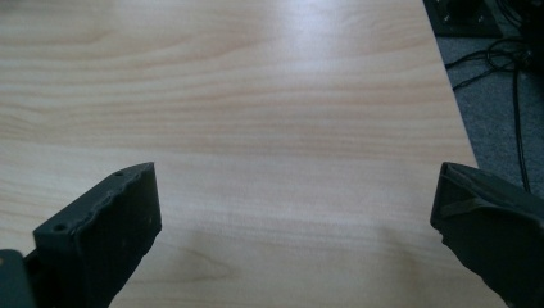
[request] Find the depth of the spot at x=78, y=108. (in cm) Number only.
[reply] 14.5
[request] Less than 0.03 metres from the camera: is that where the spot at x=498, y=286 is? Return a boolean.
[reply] false
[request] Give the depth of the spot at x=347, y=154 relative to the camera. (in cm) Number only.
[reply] 12.8
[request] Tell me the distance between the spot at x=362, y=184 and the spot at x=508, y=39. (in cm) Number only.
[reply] 145.9
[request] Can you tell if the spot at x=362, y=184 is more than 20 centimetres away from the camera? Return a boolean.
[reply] false
